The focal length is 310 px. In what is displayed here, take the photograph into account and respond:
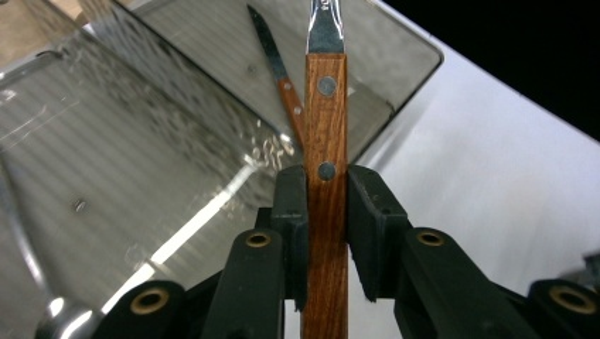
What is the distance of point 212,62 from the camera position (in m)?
0.288

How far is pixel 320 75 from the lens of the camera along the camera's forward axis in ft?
0.274

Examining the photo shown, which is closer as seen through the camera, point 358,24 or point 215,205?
point 215,205

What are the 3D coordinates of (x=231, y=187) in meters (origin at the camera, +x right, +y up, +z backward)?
(-0.054, -0.014, -0.242)

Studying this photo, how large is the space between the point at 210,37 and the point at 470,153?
0.283 m

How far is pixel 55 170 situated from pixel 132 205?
2.42 inches

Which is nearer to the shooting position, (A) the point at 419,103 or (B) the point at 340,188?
(B) the point at 340,188

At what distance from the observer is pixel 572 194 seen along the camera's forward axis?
0.310 metres

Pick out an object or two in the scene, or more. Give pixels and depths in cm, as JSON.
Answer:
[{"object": "handle", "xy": [326, 127], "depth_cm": 8.5}, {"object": "wooden-handled knife", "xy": [279, 69], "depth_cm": 29.3}]

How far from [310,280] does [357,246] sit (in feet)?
0.061

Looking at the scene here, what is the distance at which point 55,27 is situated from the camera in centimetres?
24.2

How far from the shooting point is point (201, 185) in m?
0.237

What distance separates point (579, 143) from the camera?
1.111ft

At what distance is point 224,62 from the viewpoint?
290 millimetres

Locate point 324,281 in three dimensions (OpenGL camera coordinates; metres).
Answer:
(0.007, -0.033, -0.090)

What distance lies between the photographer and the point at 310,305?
9.0 cm

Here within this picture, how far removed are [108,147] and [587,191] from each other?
1.485ft

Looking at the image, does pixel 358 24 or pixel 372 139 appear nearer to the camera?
pixel 372 139
